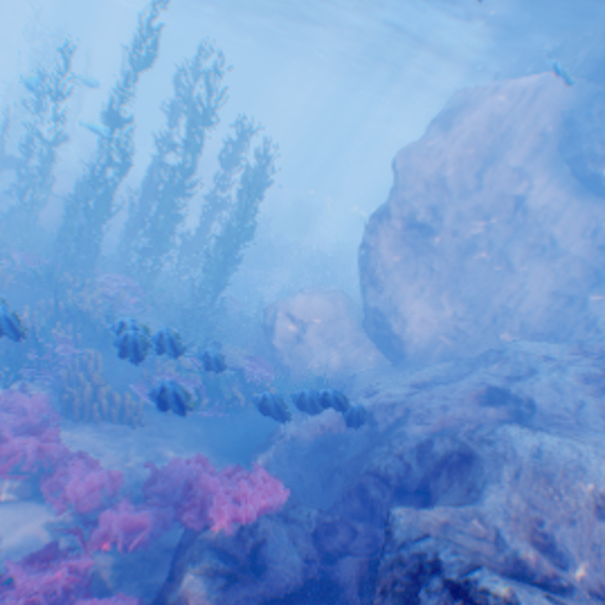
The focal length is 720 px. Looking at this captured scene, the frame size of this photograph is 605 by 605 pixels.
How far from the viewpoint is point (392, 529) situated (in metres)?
6.90

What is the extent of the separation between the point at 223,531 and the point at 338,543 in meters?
1.57

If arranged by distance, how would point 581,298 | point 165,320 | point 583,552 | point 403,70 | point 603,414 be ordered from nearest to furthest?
point 583,552 → point 603,414 → point 581,298 → point 165,320 → point 403,70

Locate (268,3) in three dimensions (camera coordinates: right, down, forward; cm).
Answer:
(-159, -1473, 3685)

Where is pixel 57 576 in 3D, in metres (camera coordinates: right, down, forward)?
(-2.89, 3.28, 8.44)

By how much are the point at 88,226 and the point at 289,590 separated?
12943 mm

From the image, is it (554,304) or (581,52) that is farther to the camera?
(581,52)

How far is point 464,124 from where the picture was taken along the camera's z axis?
63.0 ft

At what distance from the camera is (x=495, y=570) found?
6709mm

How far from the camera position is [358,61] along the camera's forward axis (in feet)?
141

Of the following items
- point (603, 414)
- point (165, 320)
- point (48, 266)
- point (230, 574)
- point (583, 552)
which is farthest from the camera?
point (165, 320)

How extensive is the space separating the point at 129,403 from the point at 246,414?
8.51 feet

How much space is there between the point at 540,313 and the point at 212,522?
1106cm

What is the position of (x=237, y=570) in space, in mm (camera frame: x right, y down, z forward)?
(-757, 3193, 8372)

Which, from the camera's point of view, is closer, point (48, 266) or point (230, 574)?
point (230, 574)

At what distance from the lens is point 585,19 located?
2037 cm

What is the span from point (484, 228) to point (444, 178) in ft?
5.42

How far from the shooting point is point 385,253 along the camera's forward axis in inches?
730

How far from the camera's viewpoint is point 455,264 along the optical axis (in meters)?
18.5

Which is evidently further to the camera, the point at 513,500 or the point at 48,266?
the point at 48,266

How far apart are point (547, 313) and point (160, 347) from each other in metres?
9.98

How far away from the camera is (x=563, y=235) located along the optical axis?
1784 centimetres

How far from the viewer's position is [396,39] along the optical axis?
108 ft
